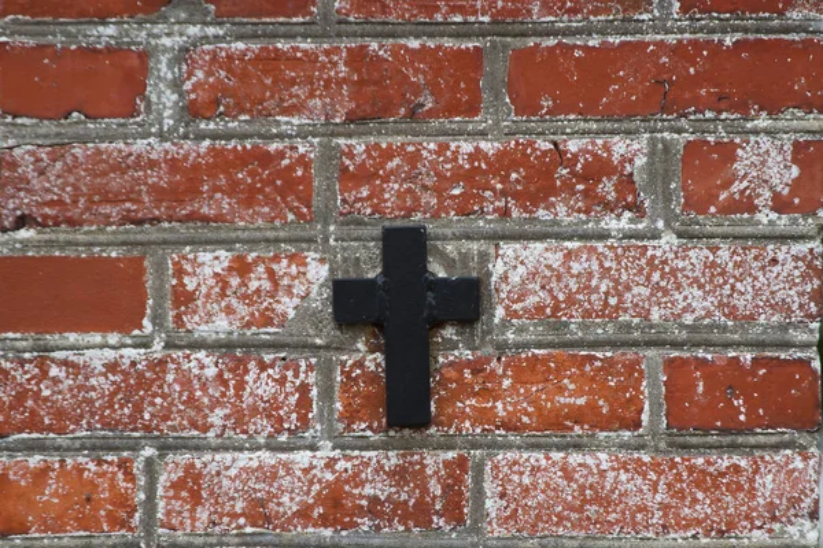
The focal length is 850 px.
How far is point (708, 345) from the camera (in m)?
0.576
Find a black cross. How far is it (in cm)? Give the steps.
Location: (406, 317)
Endpoints: (403, 226), (409, 425)
Span in pixels = √((409 - 403)² + (425 - 226)²) = 199 px
True span ≈ 13.3 cm
Depth = focal length × true span / span in pixels = 850 × 13.3 / 199 = 56.8 cm
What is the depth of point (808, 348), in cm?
57.7
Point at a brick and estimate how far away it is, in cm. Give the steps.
Location: (653, 495)
Endpoints: (488, 495), (815, 495)
Span in pixels = 815 - 488 = 327 px
True span ≈ 22.2 cm
Depth = focal length × true span / span in pixels = 850 × 22.2 / 327 = 57.7 cm
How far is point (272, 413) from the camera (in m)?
0.576
